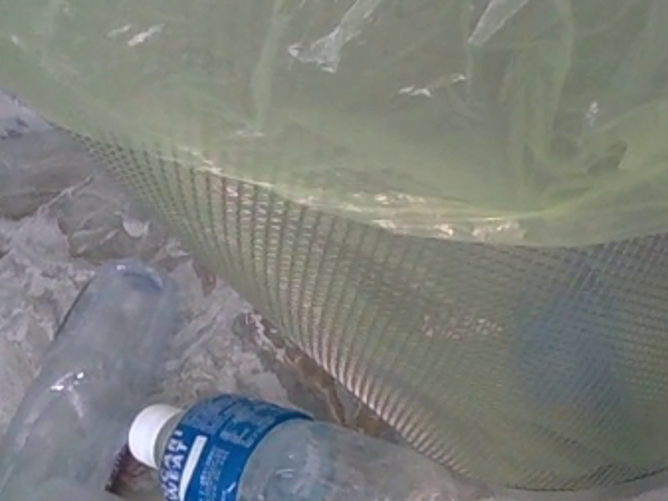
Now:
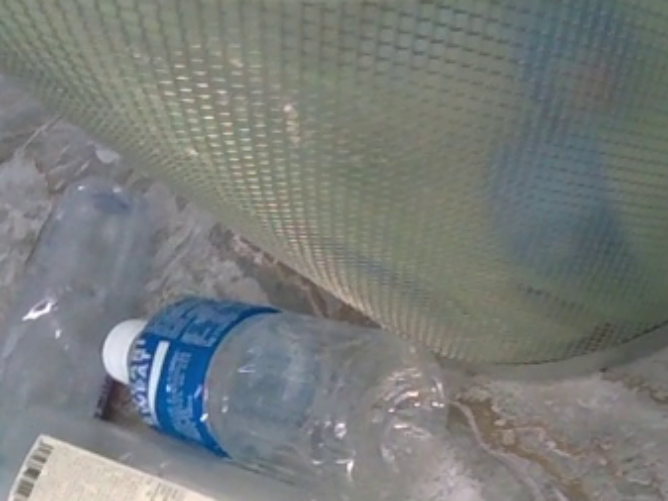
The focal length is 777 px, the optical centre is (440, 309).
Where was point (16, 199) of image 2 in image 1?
[36, 255]
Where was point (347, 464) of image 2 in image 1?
out of view
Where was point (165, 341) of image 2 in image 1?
[203, 436]
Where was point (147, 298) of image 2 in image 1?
[165, 376]
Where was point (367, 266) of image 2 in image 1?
[423, 410]
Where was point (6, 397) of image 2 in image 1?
[29, 463]
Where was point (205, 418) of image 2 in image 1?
out of view
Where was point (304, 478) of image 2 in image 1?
out of view
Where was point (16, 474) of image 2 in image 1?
out of view
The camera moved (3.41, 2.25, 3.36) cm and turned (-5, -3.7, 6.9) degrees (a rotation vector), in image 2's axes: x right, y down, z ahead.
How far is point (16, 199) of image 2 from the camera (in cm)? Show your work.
Same point in image 1: (36, 255)
Lens distortion: small
Without the rotation = (36, 255) rotated by (5, 3.7, -6.9) degrees = (88, 234)
Parallax in x = 88 - 16 = 72 px
Pixels from centre = 88 - 440 = -352 px
Depth = (focal length * move right - pixels from centre * move ahead) / parallax = (777 * 3.41 - (-352) * 3.36) / 72 = (2649.57 - (-1182.72)) / 72 = 3832.29 / 72 = 53.2 cm
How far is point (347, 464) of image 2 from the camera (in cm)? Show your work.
Same point in image 1: out of view, so can't triangulate
Depth by eye ~ 25.5 cm
